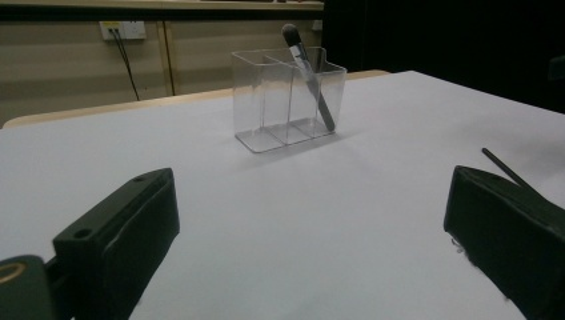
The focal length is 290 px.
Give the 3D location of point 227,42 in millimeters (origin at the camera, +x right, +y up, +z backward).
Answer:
(-299, 631, -1541)

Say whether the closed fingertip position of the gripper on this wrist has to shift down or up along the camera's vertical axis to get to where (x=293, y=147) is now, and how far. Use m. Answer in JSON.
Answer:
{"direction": "up", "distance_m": 0.023}

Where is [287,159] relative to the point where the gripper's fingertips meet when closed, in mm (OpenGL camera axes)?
(-5, 8, -211)

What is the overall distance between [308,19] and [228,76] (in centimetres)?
56.1

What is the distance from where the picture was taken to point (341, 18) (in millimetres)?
1393

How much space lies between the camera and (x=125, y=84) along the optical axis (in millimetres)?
1337

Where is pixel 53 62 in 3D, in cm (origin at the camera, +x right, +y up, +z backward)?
(-91.8, 39.3, -114.8)

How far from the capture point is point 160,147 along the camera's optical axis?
1.081ft

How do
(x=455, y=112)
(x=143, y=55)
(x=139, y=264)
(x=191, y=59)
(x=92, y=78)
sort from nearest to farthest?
(x=139, y=264)
(x=455, y=112)
(x=92, y=78)
(x=143, y=55)
(x=191, y=59)

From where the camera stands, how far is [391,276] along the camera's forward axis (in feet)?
0.659

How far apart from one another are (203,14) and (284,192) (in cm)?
100.5

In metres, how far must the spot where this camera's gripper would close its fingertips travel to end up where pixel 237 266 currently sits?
0.117

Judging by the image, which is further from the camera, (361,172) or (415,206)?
(361,172)

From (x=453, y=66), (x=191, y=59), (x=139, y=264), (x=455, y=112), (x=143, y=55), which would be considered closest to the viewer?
(x=139, y=264)

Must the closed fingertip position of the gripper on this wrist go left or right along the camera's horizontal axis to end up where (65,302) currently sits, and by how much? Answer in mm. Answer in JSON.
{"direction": "left", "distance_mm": 50}

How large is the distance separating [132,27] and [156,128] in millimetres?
1136

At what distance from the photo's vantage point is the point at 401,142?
0.379 metres

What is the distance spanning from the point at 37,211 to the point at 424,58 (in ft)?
4.379

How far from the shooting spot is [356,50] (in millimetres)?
1516

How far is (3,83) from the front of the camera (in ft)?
3.583

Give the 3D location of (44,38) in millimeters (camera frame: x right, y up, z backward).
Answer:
(-915, 468, -1101)

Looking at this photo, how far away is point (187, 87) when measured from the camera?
1537 millimetres

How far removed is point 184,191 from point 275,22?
159.9 centimetres

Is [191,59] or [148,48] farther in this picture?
[191,59]

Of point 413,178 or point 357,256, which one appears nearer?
point 357,256

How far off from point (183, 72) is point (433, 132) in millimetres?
1364

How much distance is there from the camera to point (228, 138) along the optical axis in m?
0.358
